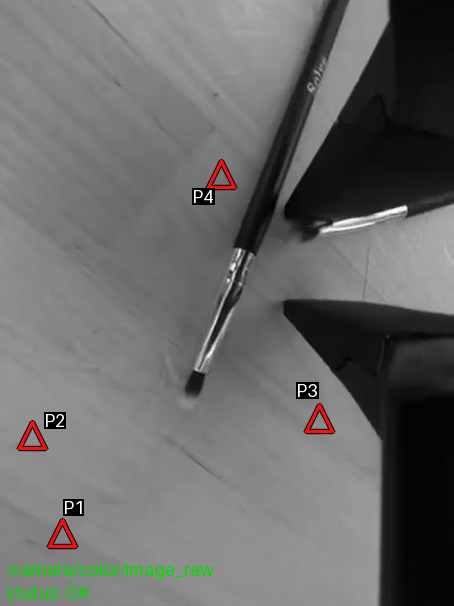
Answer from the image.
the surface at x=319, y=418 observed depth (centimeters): 9
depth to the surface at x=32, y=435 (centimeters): 7
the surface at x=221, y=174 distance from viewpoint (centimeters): 8
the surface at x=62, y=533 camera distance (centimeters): 7
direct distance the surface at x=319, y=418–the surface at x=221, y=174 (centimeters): 6
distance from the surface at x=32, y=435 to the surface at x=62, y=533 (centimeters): 2
